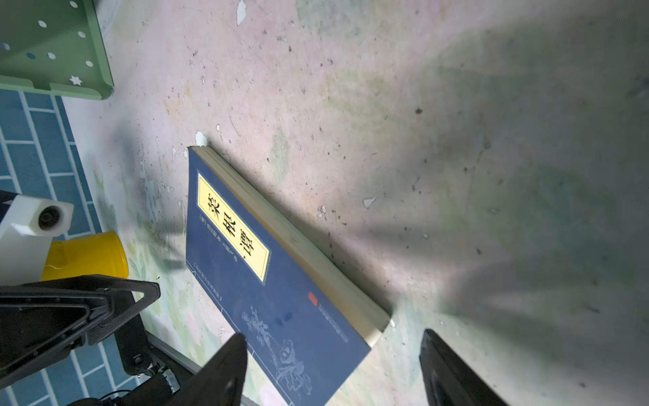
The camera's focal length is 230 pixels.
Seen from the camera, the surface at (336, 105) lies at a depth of 11.8 cm.
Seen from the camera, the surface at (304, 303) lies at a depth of 12.6 cm.
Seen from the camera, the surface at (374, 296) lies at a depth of 12.7 cm.
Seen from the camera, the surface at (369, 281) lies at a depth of 12.7 cm.
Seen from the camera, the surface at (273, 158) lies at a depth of 15.1 cm.
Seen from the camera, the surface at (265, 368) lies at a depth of 17.3 cm.
